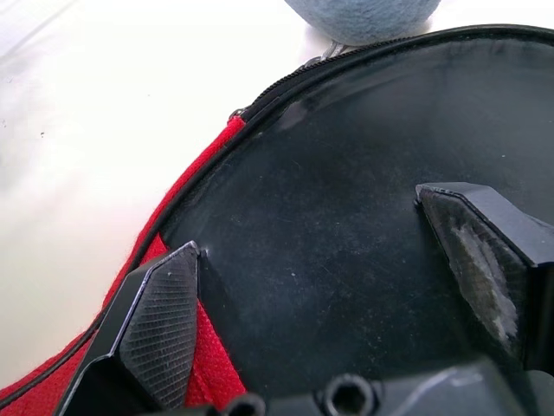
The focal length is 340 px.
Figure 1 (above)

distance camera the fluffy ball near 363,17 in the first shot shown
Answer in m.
0.133
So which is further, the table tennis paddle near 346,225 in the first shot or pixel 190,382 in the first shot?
table tennis paddle near 346,225 in the first shot
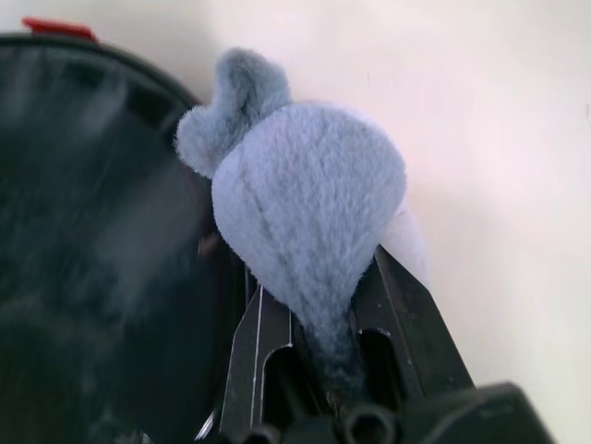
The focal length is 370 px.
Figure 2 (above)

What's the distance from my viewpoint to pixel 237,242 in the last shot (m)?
0.071
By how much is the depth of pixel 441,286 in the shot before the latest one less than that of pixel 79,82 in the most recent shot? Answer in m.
0.042
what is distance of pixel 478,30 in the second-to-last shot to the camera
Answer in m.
0.122
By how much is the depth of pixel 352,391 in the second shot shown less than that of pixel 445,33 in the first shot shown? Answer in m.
0.059
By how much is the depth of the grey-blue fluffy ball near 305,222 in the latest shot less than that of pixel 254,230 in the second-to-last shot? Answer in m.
0.040
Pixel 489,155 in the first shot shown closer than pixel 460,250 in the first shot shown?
Nope
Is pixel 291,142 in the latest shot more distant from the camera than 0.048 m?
Yep
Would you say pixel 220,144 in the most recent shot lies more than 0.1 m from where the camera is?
Nope
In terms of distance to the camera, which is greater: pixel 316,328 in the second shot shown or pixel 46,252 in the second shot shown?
pixel 46,252 in the second shot shown
